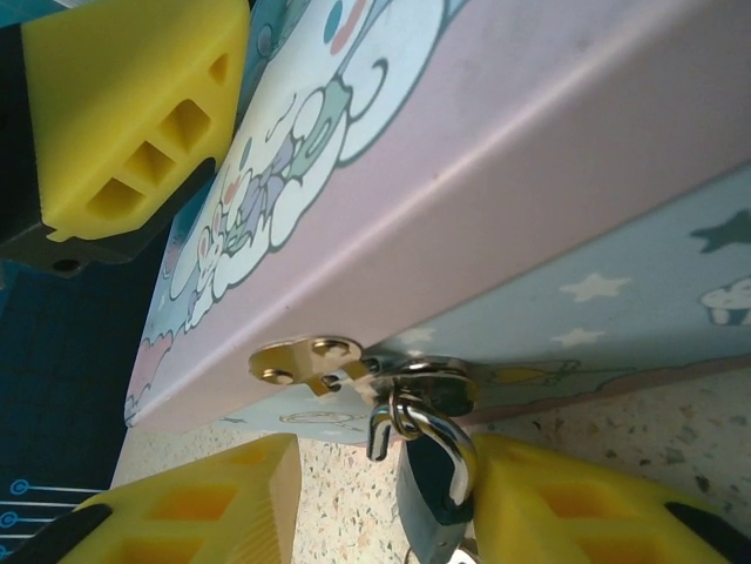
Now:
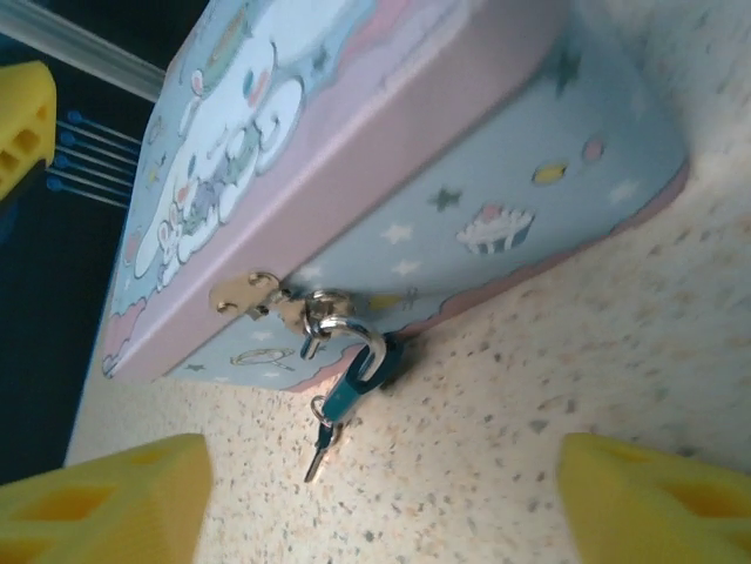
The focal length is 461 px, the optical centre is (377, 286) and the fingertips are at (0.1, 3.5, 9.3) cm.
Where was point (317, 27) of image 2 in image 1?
out of view
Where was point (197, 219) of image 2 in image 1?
[241, 232]
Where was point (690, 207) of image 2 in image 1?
out of view
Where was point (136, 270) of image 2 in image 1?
[172, 288]
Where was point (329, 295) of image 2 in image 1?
[435, 367]
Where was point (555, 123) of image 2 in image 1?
out of view
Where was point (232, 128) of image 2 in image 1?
[304, 91]
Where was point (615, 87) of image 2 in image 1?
out of view
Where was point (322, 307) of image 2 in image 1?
[419, 383]
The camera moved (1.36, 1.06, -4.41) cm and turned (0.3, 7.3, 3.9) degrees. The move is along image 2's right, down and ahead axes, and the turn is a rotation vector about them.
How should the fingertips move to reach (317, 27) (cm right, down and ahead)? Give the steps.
Match in image 1: out of view, so can't triangulate
Depth by eye ~ 8.6 cm
Right of the camera = (x - centre x) * depth / focal length = (317 - 377) * 8.6 / 461 = -1.1 cm
Down from the camera = (y - centre y) * depth / focal length = (27 - 286) * 8.6 / 461 = -4.8 cm
From the fingertips = (right, down, depth) - fingertips = (-1.1, -4.8, 8.6) - (0.1, 3.5, 9.3) = (-1.2, -8.3, -0.7) cm
Between the fingers? no
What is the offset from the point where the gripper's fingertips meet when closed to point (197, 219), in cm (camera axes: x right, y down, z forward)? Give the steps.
Match in image 1: (241, 232)
Lens distortion: small
With the camera's turn undone = (241, 232) rotated by (-0.3, -7.3, -3.9) degrees = (171, 244)
Disparity in x = 171 - 197 = -26 px
Pixels from centre = 171 - 377 = -206 px
Depth = (focal length * move right - pixels from centre * move ahead) / disparity = (461 * 1.36 - (-206) * (-4.41)) / (-26) = (626.96 - 908.46) / (-26) = -281.5 / (-26) = 10.8 cm
Right of the camera = (x - centre x) * depth / focal length = (197 - 377) * 10.8 / 461 = -4.2 cm
Down from the camera = (y - centre y) * depth / focal length = (219 - 286) * 10.8 / 461 = -1.6 cm
From the fingertips = (right, down, depth) - fingertips = (-4.2, -1.6, 10.8) - (0.1, 3.5, 9.3) = (-4.3, -5.1, 1.5) cm
Between the fingers? no
